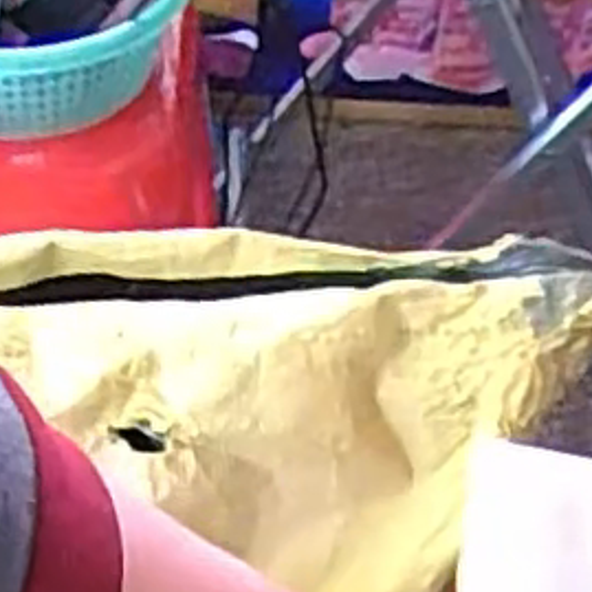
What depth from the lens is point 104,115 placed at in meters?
0.93

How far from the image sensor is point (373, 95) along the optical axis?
1789 mm

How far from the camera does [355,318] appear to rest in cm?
67.8

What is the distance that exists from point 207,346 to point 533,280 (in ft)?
0.54

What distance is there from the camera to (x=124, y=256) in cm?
73.9

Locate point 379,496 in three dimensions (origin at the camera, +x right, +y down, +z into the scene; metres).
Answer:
(0.042, 0.101, 0.676)

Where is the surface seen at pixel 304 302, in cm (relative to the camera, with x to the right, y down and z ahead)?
(0.4, 0.4, 68.7)

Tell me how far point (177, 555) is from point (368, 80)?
152.0 centimetres

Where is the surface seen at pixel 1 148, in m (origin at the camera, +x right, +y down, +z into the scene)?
(-0.199, -0.099, 0.906)

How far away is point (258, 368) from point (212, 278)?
8.7 cm

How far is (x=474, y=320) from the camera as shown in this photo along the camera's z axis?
0.67 m

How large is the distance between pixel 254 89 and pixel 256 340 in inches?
41.31

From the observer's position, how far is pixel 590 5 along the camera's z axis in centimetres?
163.7

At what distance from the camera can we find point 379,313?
0.68 meters

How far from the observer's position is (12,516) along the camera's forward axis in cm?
23.8

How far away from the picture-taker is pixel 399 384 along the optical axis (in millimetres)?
676
